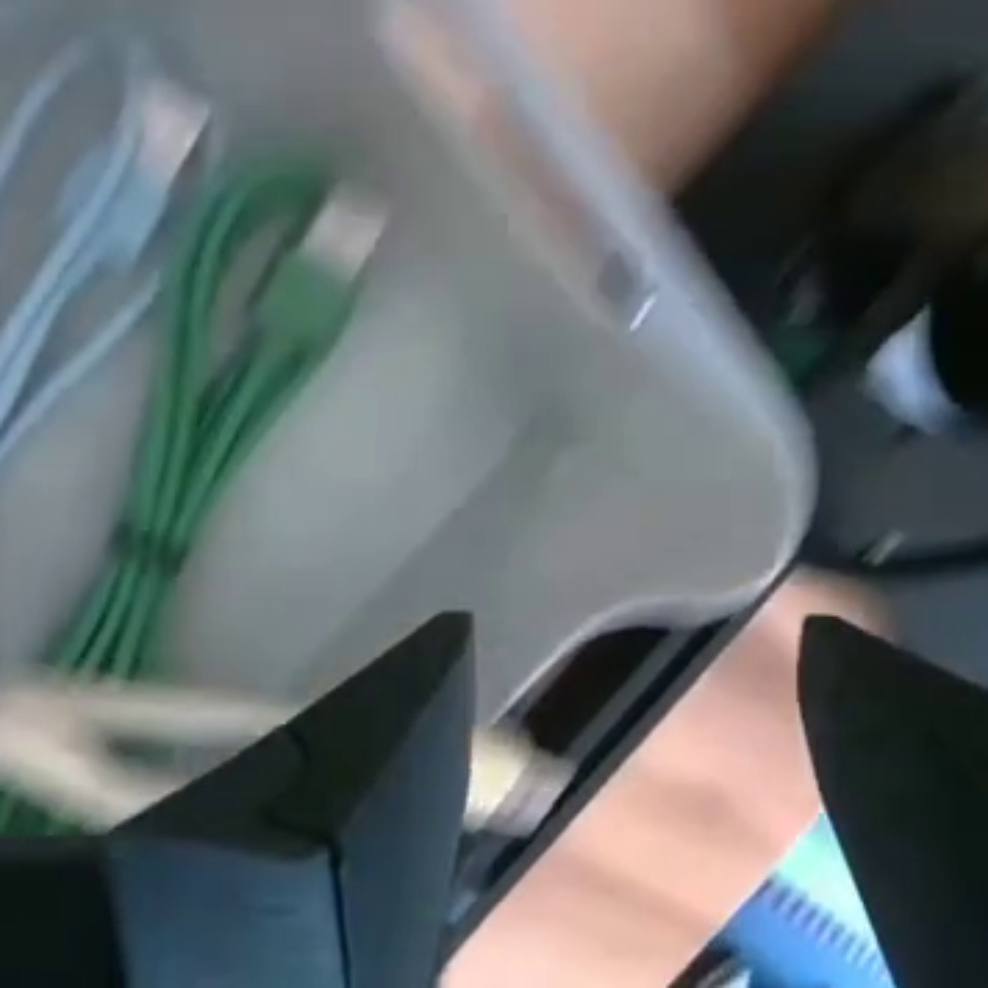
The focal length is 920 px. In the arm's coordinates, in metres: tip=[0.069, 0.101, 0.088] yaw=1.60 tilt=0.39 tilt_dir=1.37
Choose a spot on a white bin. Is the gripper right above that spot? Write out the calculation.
White bin: pixel (531, 464)
Going straight down, the gripper lands at: (429, 387)
Gap right in the image: about 0.020 m
Gap up in the image: about -0.018 m
Image right, in the arm's axes = (cos(yaw), sin(yaw)) = (cos(1.60), sin(1.60)) = (-0.029, 1.000)
Image up, in the arm's axes = (-sin(yaw), cos(yaw)) = (-1.000, -0.029)
Move = gap right * image right + gap up * image up = 0.020 * (-0.029, 1.000) + (-0.018) * (-1.000, -0.029) = (0.017, 0.021) m
Goal = tip + move = (0.069, 0.101) + (0.017, 0.021) = (0.086, 0.122) m
Length of the move = sqrt(0.017^2 + 0.021^2) = 0.027 m
Lined up (within 0.02 m)? 0.027 >= 0.02, so no
